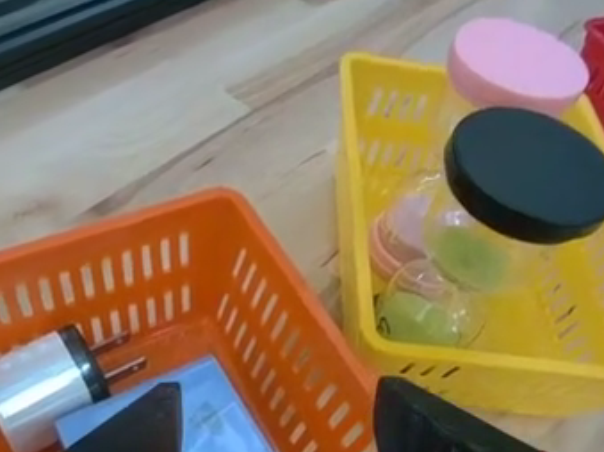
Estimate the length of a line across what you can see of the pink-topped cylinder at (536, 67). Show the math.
Real size ~ 4.4 cm
Edges: (450, 56), (588, 75)
Size in pixels = sqrt((588 - 450)**2 + (75 - 56)**2) = 139 px
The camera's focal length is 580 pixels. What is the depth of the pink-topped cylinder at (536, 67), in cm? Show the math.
Distance = focal length * real size / size in pixels = 580 * 4.4 / 139 = 18.4 cm
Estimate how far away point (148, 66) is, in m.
0.326
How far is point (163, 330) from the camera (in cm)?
22.4
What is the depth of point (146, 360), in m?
0.217
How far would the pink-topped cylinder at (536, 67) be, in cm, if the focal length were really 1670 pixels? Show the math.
Distance = focal length * real size / size in pixels = 1670 * 4.4 / 139 = 52.9 cm
